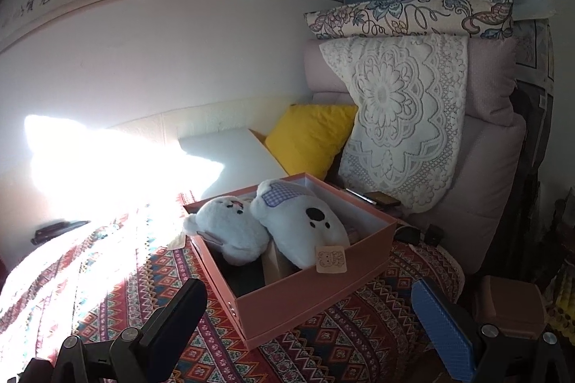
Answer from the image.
Tell me if the paper tag would slide into a 2 centimetres opening without touching the sides.
=> no
For my depth test, please say which of the open salmon-pink box and the yellow cushion is the farther object.
=> the yellow cushion
At what distance from the camera does the paper tag appear?
=> 43.7 centimetres
Is the patterned tablecloth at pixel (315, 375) or the brown stool the nearer one?
=> the patterned tablecloth
